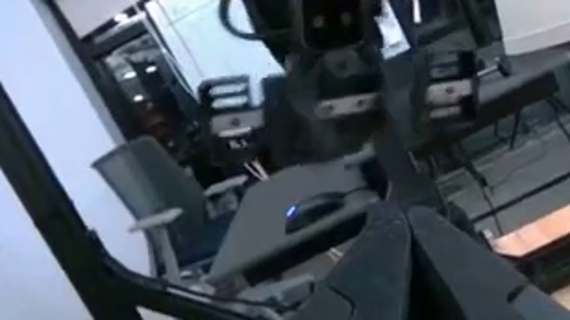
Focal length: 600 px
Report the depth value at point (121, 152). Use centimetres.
303.7 cm
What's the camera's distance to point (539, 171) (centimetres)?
309.6 cm
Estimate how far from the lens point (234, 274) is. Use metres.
1.139 m
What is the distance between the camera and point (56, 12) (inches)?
148.0 in
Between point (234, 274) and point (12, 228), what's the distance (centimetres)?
217.5 cm
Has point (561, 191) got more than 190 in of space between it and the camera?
nope
